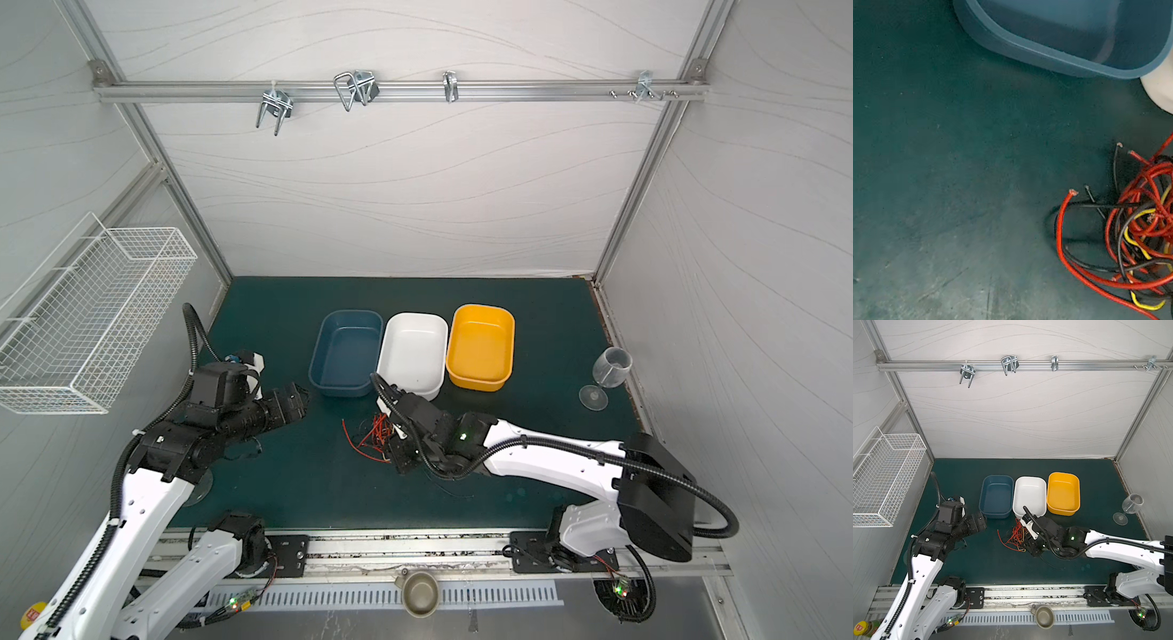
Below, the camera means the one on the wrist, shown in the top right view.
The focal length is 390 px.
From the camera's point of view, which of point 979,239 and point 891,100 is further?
point 979,239

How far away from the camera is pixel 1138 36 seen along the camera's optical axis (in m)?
0.29

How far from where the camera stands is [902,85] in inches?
10.53

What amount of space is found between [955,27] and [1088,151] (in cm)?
13.7

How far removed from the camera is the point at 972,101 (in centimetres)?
28.4

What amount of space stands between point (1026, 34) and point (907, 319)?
0.20 m

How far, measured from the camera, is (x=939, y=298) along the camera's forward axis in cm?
27.9

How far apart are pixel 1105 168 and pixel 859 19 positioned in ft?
0.69

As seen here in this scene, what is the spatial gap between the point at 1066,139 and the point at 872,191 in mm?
143

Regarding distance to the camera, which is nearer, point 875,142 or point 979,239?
point 875,142

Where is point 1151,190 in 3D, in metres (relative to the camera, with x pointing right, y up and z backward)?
(0.106, -0.019, -0.303)

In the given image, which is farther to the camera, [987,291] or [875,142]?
[987,291]

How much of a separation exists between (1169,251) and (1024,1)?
212mm

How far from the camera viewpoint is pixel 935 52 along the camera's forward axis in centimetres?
27.4

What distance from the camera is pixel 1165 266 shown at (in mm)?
316

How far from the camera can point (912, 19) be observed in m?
0.27

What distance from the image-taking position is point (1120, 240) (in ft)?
1.00

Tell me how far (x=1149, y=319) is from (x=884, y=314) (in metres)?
0.20

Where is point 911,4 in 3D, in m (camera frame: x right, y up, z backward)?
(-0.071, 0.103, -0.267)

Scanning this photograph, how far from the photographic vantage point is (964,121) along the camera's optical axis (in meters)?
0.28

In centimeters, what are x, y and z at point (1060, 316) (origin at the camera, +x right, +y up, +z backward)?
(3.6, -10.2, -30.9)
